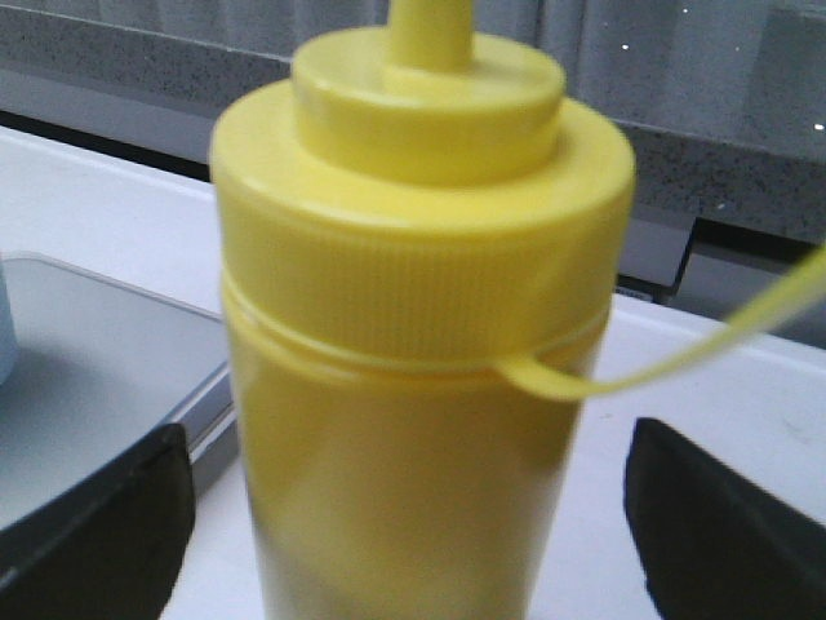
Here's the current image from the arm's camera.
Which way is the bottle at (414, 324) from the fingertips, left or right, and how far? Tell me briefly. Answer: Maybe 2 mm left.
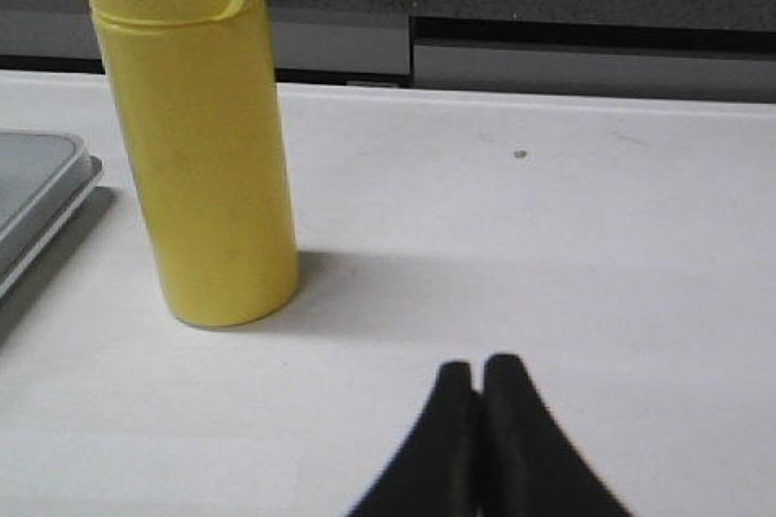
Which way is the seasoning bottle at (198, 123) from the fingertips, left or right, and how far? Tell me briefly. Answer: Maybe 111 mm left.
